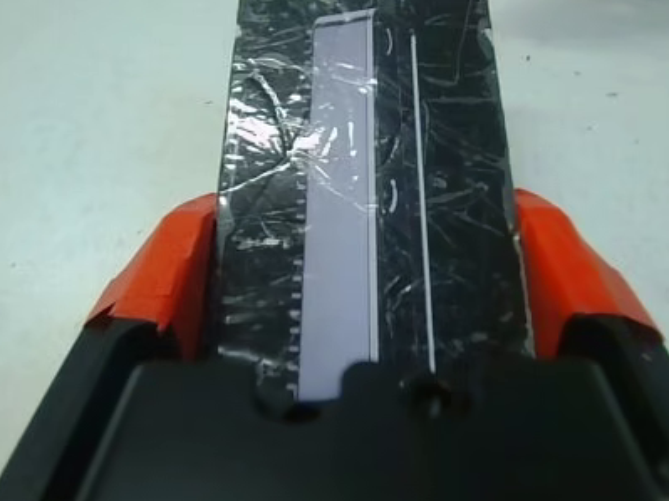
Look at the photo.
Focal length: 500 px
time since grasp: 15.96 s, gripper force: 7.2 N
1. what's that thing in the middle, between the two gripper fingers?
it's a flat, dark item with a shiny, crinkled plastic surface and a pale lavender strip running along it.
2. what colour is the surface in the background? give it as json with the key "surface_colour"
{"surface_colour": "white"}
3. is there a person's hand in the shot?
no, no hand in view
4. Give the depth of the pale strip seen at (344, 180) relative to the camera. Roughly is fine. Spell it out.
eleven centimetres
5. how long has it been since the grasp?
it's been 15.96 s since the grasp.
